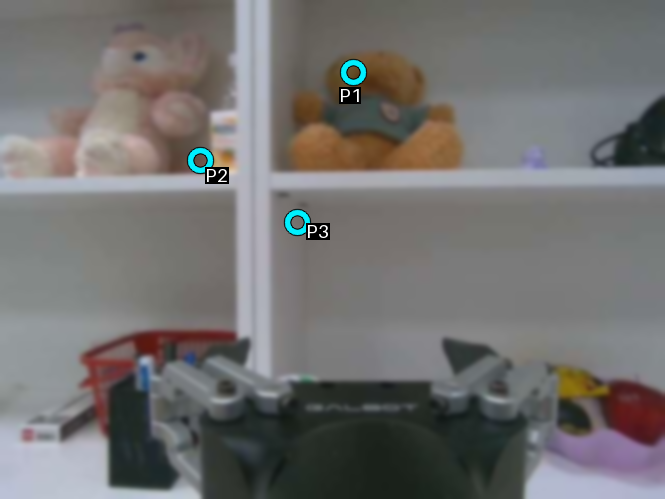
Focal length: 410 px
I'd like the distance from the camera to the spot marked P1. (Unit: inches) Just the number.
22
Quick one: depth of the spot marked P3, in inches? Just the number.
24
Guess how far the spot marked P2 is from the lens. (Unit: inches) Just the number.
25
